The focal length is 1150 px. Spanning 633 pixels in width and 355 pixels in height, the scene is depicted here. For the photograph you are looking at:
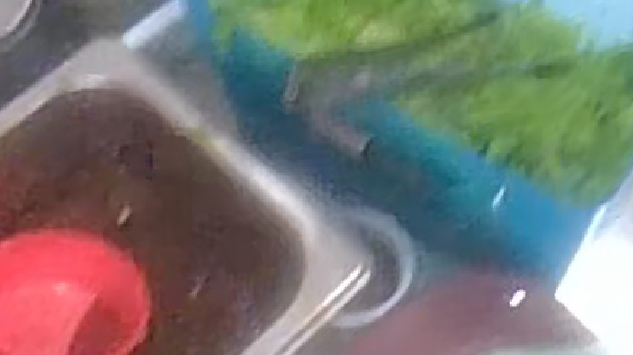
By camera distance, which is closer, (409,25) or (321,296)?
(321,296)

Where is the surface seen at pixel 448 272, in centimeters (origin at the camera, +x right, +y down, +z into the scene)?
(5.9, 4.2, 51.4)

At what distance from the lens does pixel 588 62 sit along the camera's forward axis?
1.703 ft

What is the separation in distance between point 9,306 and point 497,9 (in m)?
0.259

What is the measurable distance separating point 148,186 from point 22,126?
67mm

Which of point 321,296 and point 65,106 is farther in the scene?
point 65,106

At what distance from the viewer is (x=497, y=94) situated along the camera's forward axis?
52.1 cm

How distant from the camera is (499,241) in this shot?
0.506 m

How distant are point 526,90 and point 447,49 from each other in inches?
1.71

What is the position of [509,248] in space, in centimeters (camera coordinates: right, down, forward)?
(8.5, 3.2, 50.5)

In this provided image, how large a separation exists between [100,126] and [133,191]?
3.6cm

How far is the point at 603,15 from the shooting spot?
524 mm

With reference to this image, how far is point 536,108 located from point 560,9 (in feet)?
0.179

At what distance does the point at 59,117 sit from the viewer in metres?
0.535

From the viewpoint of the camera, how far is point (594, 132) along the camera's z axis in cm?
50.5

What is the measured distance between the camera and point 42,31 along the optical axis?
546 mm

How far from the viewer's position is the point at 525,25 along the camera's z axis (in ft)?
1.751

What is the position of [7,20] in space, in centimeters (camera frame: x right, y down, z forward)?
(-14.1, -7.2, 54.6)

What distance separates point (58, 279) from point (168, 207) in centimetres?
7.0

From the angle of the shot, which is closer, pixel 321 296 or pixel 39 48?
pixel 321 296

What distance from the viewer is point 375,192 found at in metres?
0.528
